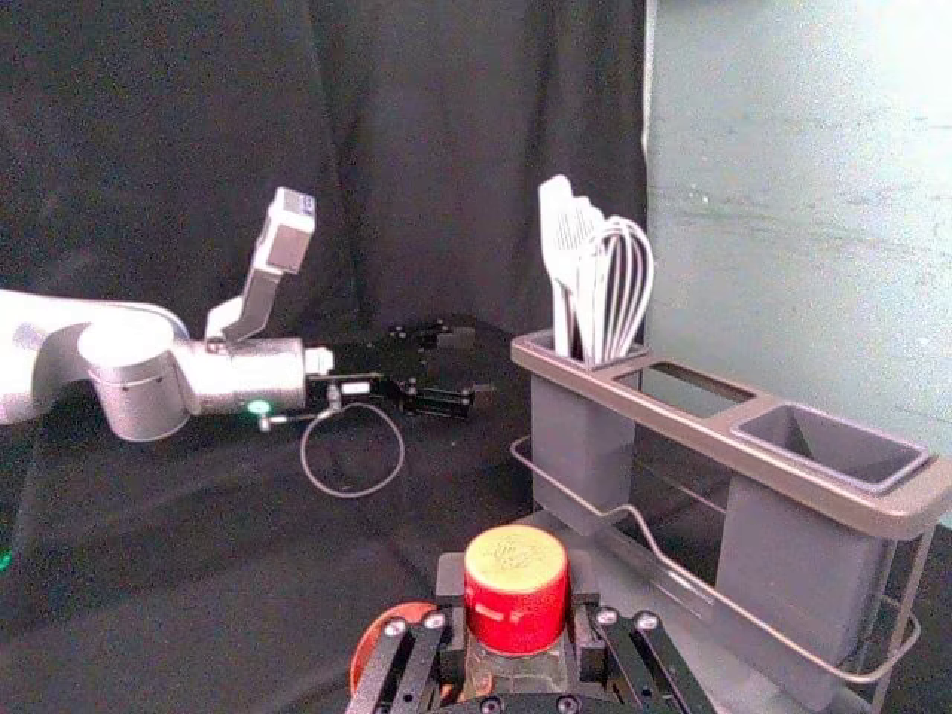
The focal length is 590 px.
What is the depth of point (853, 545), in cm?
22.9
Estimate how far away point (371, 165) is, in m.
0.86
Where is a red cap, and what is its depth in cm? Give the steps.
Position in the image: (513, 564)
Opposite edges: (516, 525), (516, 655)
Apparent span = 655 - 525 = 130 px
True span ≈ 3.0 cm
Distance = focal length * true span / apparent span = 590 * 3.0 / 130 = 13.6 cm
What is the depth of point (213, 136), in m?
0.76
